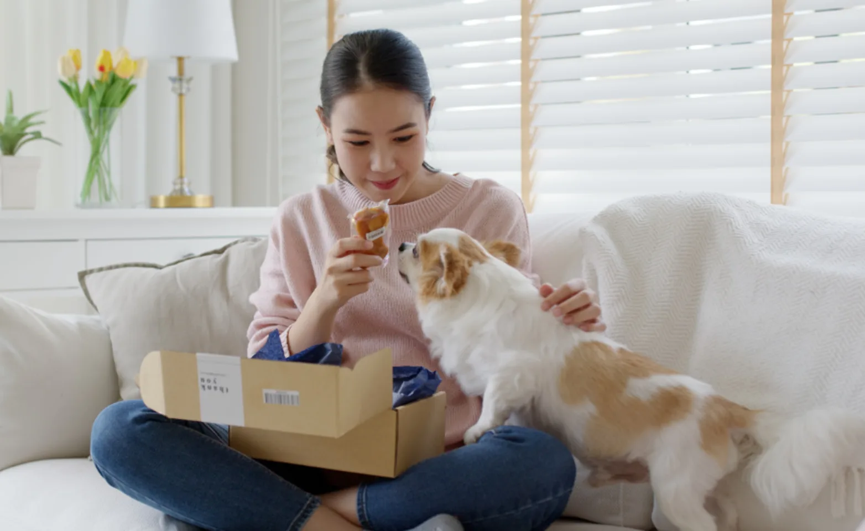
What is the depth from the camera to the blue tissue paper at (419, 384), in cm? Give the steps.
Edge pixels: (392, 381), (441, 381)
Physical size across the line of sight: about 7.8 cm
Size in the image = 441 - 392 = 49 px
Focal length: about 900 px
Depth = focal length * physical size / size in the image = 900 * 7.8 / 49 = 143.3 cm
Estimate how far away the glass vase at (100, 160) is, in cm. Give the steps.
Edge pixels: (100, 107), (100, 203)
Physical size across the line of sight: about 28.7 cm
Size in the image = 203 - 107 = 96 px
Depth = focal length * physical size / size in the image = 900 * 28.7 / 96 = 269.1 cm
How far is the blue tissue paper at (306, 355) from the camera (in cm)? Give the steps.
Edge pixels: (250, 357), (341, 364)
Physical size across the line of sight: about 15.4 cm
Size in the image = sqrt((341 - 250)^2 + (364 - 357)^2) = 91 px
Depth = focal length * physical size / size in the image = 900 * 15.4 / 91 = 152.3 cm
